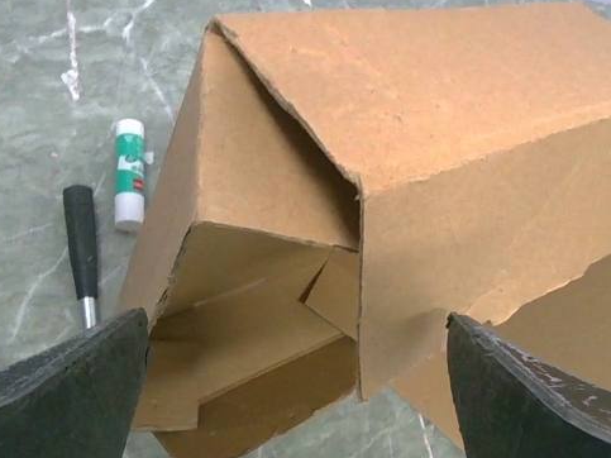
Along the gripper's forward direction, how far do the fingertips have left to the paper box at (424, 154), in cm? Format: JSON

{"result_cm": 2.2}

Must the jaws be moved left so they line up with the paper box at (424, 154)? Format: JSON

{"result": false}

